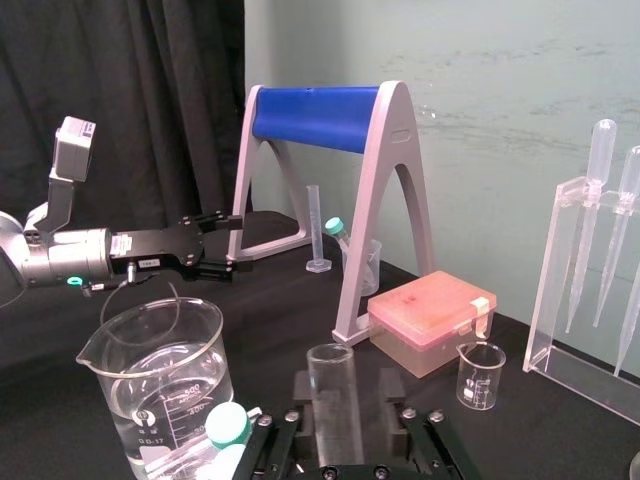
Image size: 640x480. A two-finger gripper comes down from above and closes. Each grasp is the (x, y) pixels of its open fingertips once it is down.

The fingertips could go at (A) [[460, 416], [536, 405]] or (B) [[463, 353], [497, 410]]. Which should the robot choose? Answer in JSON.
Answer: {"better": "B", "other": "misses"}

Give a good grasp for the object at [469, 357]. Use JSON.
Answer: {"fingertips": [[444, 371], [514, 388]]}

